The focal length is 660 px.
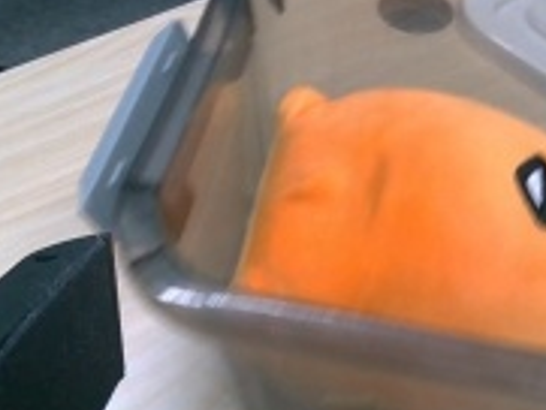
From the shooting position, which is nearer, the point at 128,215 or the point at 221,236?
the point at 128,215

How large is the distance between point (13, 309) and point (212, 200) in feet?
0.465

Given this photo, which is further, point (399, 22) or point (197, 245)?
point (399, 22)

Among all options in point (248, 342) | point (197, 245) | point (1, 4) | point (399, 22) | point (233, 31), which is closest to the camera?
point (248, 342)

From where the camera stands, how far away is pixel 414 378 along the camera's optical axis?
0.507 ft

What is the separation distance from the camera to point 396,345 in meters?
0.154

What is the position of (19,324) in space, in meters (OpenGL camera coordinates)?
(-0.027, -0.013, -0.071)

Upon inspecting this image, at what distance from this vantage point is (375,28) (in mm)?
256

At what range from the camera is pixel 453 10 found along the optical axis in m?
0.244

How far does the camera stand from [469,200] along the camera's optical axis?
0.655 feet

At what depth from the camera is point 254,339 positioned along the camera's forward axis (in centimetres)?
15.9

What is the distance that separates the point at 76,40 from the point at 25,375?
145.0 cm

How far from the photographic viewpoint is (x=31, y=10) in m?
1.480

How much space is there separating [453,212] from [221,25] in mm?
97

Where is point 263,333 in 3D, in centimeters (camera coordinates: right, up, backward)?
(-0.2, -3.1, -15.8)

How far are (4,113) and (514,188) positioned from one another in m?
0.288

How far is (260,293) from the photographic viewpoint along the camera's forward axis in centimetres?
16.1

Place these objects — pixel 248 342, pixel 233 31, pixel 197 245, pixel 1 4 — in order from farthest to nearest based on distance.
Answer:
pixel 1 4
pixel 233 31
pixel 197 245
pixel 248 342

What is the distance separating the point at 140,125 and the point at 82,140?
0.163m

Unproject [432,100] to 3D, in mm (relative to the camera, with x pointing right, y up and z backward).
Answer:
(56, 36, -225)

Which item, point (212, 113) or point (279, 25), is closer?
point (212, 113)

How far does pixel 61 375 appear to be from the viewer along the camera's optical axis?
77mm

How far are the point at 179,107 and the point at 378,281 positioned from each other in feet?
0.262
